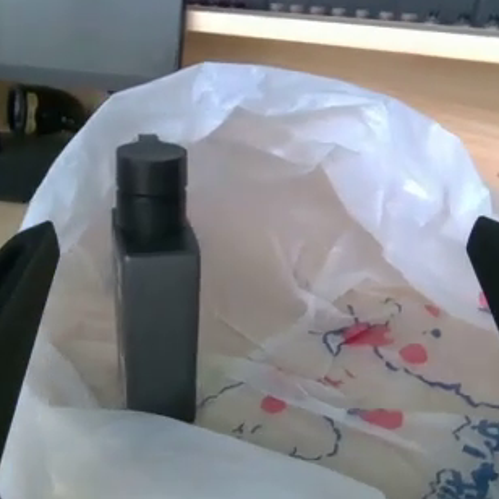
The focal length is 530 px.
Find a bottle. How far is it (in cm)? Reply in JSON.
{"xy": [156, 251], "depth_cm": 22.3}
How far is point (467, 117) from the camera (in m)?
0.509
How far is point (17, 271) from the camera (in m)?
0.099
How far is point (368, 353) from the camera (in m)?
0.334
